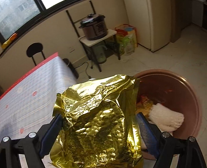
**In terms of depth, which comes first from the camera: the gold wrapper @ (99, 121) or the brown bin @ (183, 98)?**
the gold wrapper

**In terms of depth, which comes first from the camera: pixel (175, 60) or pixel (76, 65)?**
pixel (175, 60)

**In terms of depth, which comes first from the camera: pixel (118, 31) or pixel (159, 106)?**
pixel (159, 106)

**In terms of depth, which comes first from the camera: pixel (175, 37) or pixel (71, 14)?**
pixel (71, 14)

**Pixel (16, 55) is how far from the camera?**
37.6 inches

